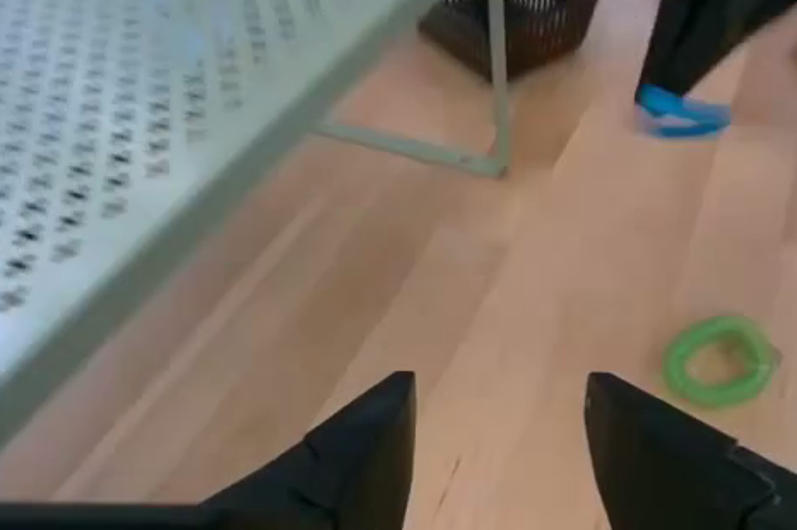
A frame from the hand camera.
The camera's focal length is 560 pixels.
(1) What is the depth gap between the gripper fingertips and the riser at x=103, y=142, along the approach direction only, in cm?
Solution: 7.3 cm.
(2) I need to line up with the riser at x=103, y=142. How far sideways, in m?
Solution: Left 0.113 m.
